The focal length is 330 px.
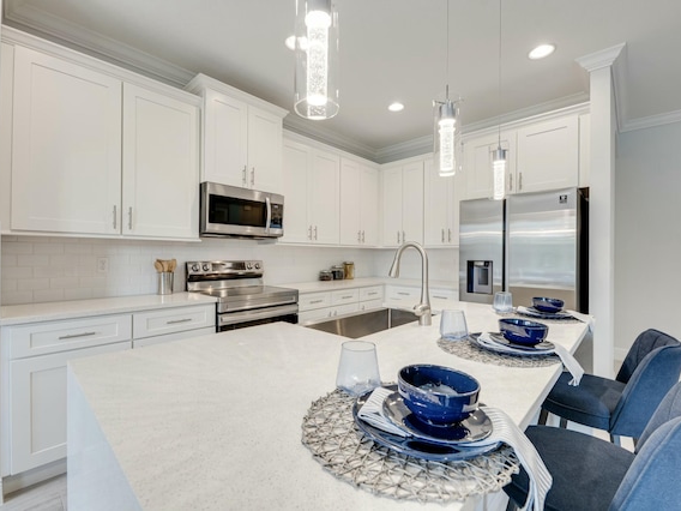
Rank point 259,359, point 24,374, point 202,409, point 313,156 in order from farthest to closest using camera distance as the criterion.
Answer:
point 313,156 → point 24,374 → point 259,359 → point 202,409

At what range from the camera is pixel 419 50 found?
253 cm

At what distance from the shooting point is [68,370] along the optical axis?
1.03 meters

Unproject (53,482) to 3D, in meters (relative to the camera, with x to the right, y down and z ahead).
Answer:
(-1.57, 1.24, 1.81)

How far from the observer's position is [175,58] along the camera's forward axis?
8.66ft

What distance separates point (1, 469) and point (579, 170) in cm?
429

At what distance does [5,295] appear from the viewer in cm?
202

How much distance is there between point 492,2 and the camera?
2.05 meters

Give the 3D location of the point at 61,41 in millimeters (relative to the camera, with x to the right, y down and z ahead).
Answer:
(-1920, -1473, 2269)

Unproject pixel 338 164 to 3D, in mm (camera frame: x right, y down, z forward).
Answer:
(-24, -1074, 3969)

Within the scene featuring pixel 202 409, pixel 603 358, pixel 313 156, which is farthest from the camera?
pixel 313 156

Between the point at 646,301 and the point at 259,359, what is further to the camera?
the point at 646,301

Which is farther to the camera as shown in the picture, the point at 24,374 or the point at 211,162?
the point at 211,162

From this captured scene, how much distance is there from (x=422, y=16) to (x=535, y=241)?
1.90m

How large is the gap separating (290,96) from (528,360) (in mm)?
3079

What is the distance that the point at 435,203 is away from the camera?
155 inches

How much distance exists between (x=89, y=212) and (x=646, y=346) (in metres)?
3.04

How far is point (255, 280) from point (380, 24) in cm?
241

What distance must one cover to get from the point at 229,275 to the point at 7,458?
1.83m

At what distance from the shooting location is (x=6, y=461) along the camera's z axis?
1657mm

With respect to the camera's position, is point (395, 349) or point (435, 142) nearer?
point (395, 349)

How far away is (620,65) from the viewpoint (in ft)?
8.69

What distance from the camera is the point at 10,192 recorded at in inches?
72.0
